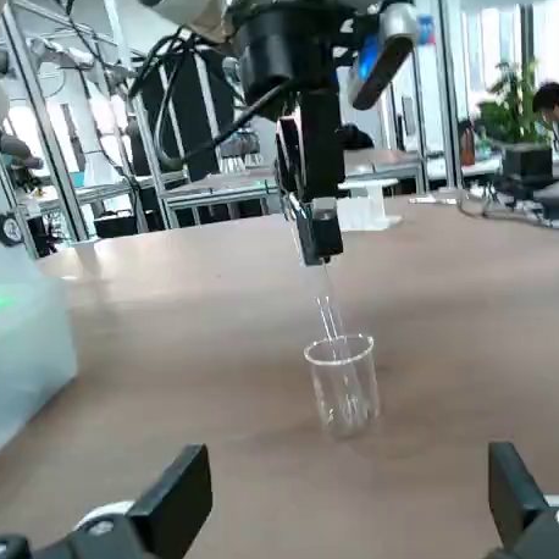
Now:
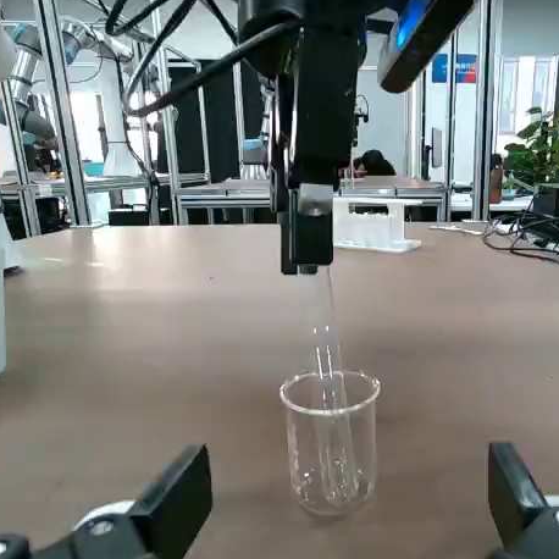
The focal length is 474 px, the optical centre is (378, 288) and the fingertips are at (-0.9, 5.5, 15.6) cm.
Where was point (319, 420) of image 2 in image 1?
[333, 371]
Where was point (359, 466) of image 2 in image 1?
[366, 401]
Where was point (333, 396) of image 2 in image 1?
[340, 352]
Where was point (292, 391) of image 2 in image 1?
[312, 352]
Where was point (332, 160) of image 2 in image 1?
[333, 179]
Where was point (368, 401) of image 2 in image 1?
[366, 352]
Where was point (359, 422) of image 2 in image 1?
[363, 368]
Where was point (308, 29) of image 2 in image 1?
[302, 91]
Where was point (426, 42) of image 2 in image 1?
[383, 73]
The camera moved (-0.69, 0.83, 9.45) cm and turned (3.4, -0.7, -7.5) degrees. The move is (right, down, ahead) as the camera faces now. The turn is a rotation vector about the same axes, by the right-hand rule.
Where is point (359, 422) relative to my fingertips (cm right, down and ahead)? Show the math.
Same point in image 1: (363, 368)
Lens distortion: small
Corrected for the turn = (363, 368) rotated by (-3.4, 0.7, 7.5) degrees = (356, 395)
Parallax in y = 395 − 422 = -27 px
Pixels from centre = 395 − 288 = 107 px
Depth = (focal length × move down − pixels from centre × move ahead) ÷ parallax = (474 × 0.83 − 107 × 9.45) ÷ (-27) = (393.42 − 1011.15) ÷ (-27) = -617.73 ÷ (-27) = 22.9 cm
Right of the camera = (x − centre x) × depth ÷ focal length = (359 − 378) × 22.9 ÷ 474 = -0.9 cm
Down from the camera = (y − centre y) × depth ÷ focal length = (422 − 288) × 22.9 ÷ 474 = 6.5 cm
Offset = (right, down, depth) − fingertips = (-0.9, 6.5, 22.9) − (-0.9, 5.5, 15.6) = (0.0, 1.0, 7.3) cm
If I closed now, would that point be between the fingertips? no
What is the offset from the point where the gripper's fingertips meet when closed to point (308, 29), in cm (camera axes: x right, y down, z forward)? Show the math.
Same point in image 1: (302, 91)
Lens distortion: small
Corrected for the turn = (302, 91) rotated by (-3.4, 0.7, 7.5) degrees = (333, 116)
Parallax in y = 116 − 29 = 87 px
Pixels from centre = 116 − 288 = -172 px
Depth = (focal length × move down − pixels from centre × move ahead) ÷ parallax = (474 × 0.83 − (-172) × 9.45) ÷ 87 = (393.42 − (-1625.4)) ÷ 87 = 2018.82 ÷ 87 = 23.2 cm
Right of the camera = (x − centre x) × depth ÷ focal length = (308 − 378) × 23.2 ÷ 474 = -3.4 cm
Down from the camera = (y − centre y) × depth ÷ focal length = (29 − 288) × 23.2 ÷ 474 = -12.7 cm
Offset = (right, down, depth) − fingertips = (-3.4, -12.7, 23.2) − (-0.9, 5.5, 15.6) = (-2.5, -18.2, 7.6) cm
If I closed now, would that point be between the fingertips? no
